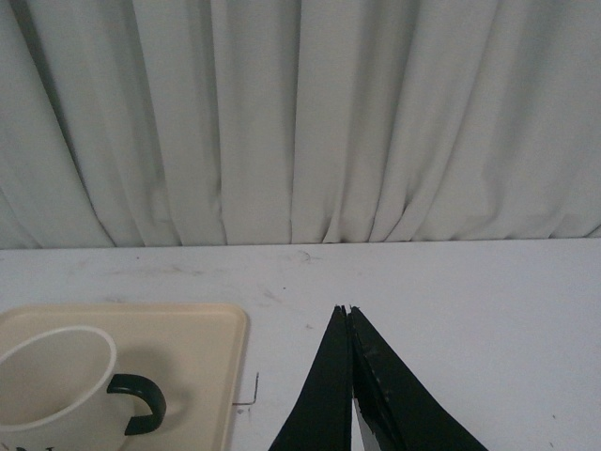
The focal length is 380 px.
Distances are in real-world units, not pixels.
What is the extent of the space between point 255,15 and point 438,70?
0.706 feet

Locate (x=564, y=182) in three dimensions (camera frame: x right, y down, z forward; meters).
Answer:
(0.385, -0.069, 0.541)

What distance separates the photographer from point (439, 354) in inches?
16.56

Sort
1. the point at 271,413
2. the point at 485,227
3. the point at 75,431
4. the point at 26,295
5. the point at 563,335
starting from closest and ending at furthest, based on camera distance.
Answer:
the point at 75,431, the point at 271,413, the point at 563,335, the point at 26,295, the point at 485,227

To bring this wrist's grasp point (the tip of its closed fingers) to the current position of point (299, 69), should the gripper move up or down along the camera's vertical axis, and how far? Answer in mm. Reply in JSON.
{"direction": "up", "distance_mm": 208}

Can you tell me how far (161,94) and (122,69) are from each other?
4.9 centimetres

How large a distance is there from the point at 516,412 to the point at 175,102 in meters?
0.494

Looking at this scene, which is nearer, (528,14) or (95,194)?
(528,14)

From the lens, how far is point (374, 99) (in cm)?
47.2

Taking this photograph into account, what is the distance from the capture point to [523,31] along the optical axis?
0.430 metres

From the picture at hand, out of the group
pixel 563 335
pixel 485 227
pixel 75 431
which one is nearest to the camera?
pixel 75 431

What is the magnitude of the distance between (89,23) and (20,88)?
12.9 centimetres

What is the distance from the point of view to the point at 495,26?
0.416 m

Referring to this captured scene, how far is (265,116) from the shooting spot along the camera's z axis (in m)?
0.465

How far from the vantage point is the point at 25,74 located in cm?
42.9

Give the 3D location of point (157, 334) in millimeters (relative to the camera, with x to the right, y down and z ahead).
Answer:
(-172, 125, 445)

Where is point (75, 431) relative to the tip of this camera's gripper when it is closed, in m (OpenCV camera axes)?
(-0.169, 0.122, 0.164)

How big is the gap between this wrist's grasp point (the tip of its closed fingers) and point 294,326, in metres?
0.369

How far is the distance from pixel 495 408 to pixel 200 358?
1.007 ft

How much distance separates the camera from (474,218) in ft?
1.915

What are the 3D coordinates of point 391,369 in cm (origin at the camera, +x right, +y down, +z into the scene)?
(1.8, 2.8, 7.4)

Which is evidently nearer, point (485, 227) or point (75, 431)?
point (75, 431)

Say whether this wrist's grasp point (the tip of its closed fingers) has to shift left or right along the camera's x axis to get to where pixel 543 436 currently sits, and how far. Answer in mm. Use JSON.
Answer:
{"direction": "right", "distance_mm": 213}

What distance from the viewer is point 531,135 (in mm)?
493

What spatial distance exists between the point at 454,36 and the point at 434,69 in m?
0.038

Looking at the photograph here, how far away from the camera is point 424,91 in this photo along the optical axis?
444mm

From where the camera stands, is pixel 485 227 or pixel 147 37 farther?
pixel 485 227
